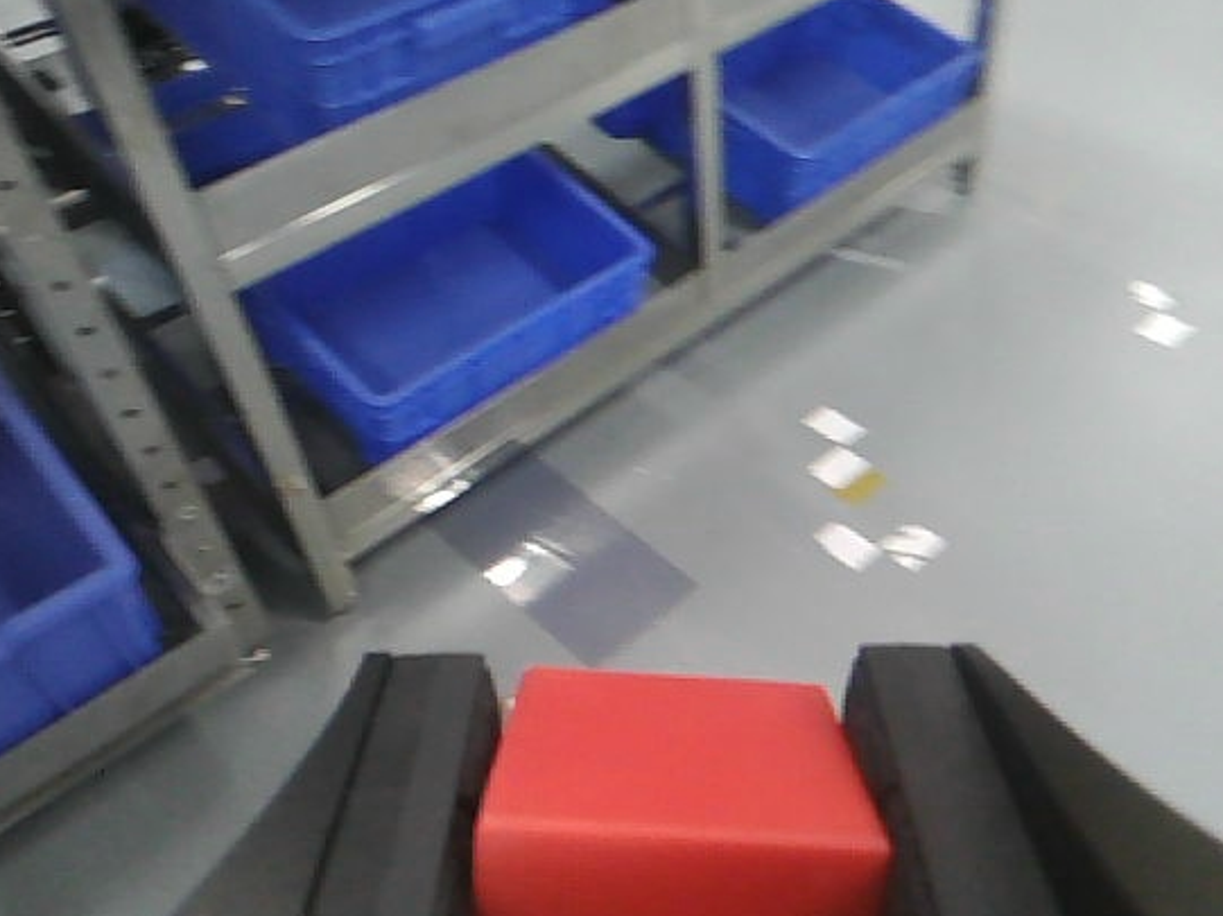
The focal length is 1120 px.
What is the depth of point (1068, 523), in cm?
135.2
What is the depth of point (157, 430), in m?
1.103
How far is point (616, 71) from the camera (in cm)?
126.5
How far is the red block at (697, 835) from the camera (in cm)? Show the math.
Actual size ≈ 3.5 cm
Endpoints: (475, 835), (887, 835)
Apparent size = 887 - 475 = 412 px
Distance from the camera = focal length * actual size / apparent size = 1120 * 3.5 / 412 = 9.5 cm
